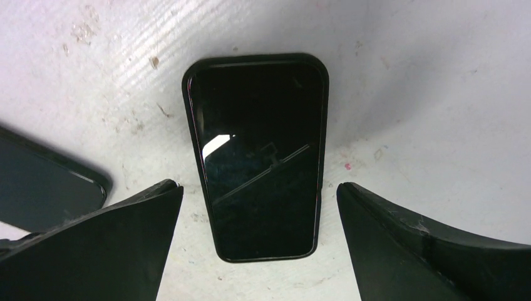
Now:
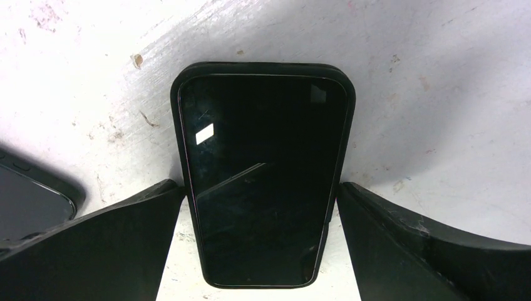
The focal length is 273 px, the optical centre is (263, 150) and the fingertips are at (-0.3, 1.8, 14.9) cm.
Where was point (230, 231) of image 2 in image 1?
[236, 203]
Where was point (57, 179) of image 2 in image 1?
[90, 169]
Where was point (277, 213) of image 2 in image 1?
[276, 184]
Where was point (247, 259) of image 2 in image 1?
[254, 231]
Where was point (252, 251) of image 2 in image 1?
[257, 223]
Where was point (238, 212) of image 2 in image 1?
[243, 185]
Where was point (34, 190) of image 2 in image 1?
[72, 179]
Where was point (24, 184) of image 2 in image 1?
[64, 174]
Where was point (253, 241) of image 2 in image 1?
[257, 213]
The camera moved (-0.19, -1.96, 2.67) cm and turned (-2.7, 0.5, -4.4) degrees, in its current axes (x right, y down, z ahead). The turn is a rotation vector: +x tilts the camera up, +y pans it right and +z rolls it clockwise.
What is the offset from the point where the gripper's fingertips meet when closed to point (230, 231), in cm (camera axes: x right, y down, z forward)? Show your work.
Match in image 1: (236, 203)
Lens distortion: small
Corrected for the turn = (236, 203) rotated by (2.7, -0.5, 4.4) degrees = (230, 188)
Disparity in y = 188 - 231 = -43 px
Pixels from centre = 188 - 150 = 38 px
Depth = (focal length * move down - pixels from centre * move ahead) / disparity = (273 * (-1.96) - 38 * 2.67) / (-43) = (-535.08 - 101.46) / (-43) = -636.54 / (-43) = 14.8 cm
Right of the camera = (x - centre x) * depth / focal length = (230 - 263) * 14.8 / 273 = -1.8 cm
Down from the camera = (y - centre y) * depth / focal length = (231 - 150) * 14.8 / 273 = 4.4 cm
Offset = (right, down, depth) - fingertips = (-1.8, 4.4, 14.8) - (-0.3, 1.8, 14.9) = (-1.5, 2.6, -0.1) cm
Would the fingertips close on that exact spot? maybe
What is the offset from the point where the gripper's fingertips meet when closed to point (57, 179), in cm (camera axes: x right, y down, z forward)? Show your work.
Match in image 1: (90, 169)
Lens distortion: small
Corrected for the turn = (90, 169) rotated by (2.7, -0.5, 4.4) degrees = (86, 143)
Disparity in y = 143 - 179 = -36 px
Pixels from centre = 143 - 150 = -7 px
Depth = (focal length * move down - pixels from centre * move ahead) / disparity = (273 * (-1.96) - (-7) * 2.67) / (-36) = (-535.08 - (-18.69)) / (-36) = -516.39 / (-36) = 14.3 cm
Right of the camera = (x - centre x) * depth / focal length = (57 - 263) * 14.3 / 273 = -10.8 cm
Down from the camera = (y - centre y) * depth / focal length = (179 - 150) * 14.3 / 273 = 1.5 cm
Offset = (right, down, depth) - fingertips = (-10.8, 1.5, 14.3) - (-0.3, 1.8, 14.9) = (-10.5, -0.3, -0.6) cm
Would the fingertips close on that exact spot? no
